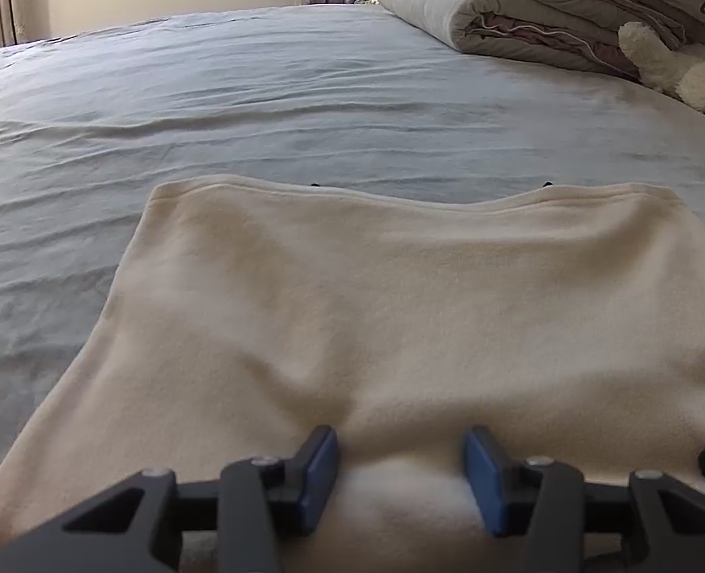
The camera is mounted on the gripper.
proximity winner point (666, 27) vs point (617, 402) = point (617, 402)
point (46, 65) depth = 83 centimeters
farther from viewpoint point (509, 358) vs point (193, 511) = point (509, 358)
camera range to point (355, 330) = 19 centimeters
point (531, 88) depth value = 60 centimeters
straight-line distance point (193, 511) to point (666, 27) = 108 centimeters
